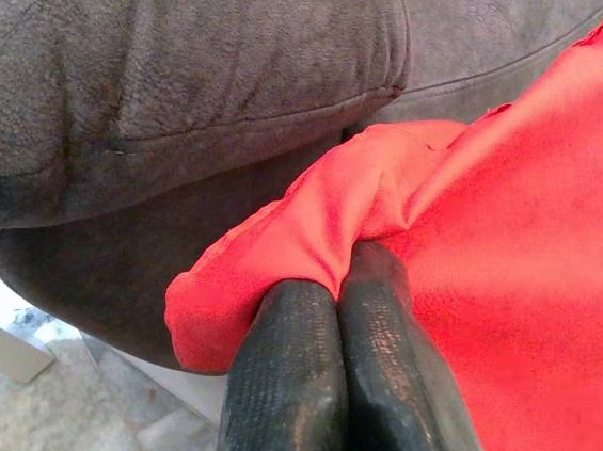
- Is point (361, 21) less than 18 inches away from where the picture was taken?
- yes
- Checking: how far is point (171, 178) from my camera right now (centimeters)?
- ~17.1 centimeters
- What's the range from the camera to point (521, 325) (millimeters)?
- ~105 millimeters
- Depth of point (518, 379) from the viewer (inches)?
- ~4.1 inches
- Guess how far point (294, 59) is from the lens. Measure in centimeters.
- ~17.1 centimeters
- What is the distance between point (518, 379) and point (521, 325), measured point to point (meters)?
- ~0.013 meters
